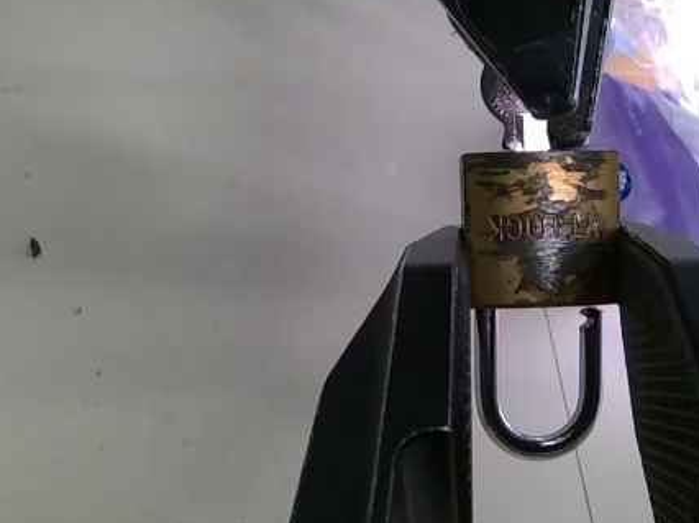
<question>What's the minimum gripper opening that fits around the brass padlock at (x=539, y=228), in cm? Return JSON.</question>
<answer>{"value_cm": 2.4}</answer>
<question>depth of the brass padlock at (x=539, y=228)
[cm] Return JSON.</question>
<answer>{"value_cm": 9.6}</answer>
